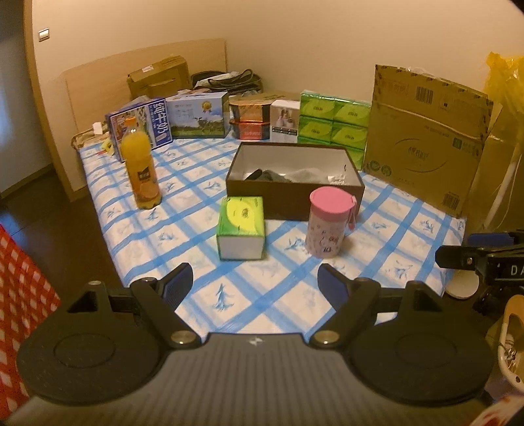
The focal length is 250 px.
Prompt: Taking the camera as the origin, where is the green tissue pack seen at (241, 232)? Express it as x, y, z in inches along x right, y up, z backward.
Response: [-1.1, -2.0, -19.3]

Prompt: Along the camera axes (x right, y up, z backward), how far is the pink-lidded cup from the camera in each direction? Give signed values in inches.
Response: [6.0, 0.0, -18.2]

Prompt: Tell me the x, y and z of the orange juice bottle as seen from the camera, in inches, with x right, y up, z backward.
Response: [-12.8, 6.3, -23.4]

